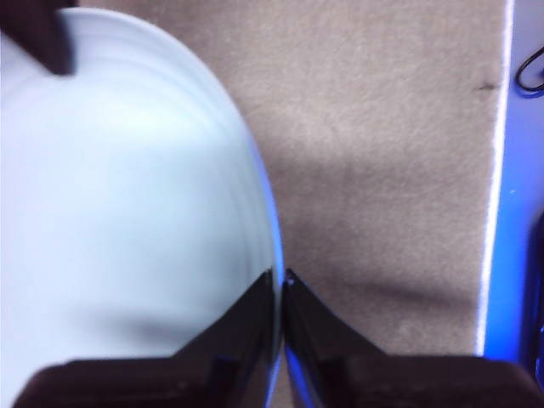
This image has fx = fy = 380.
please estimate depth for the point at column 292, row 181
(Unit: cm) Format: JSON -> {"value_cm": 26}
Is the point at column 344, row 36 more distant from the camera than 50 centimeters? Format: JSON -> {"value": false}
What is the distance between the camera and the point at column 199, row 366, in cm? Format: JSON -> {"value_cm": 6}
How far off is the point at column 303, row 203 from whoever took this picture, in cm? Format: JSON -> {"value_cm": 25}
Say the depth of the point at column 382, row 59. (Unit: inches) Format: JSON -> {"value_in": 9}
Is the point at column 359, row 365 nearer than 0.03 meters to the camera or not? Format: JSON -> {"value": false}
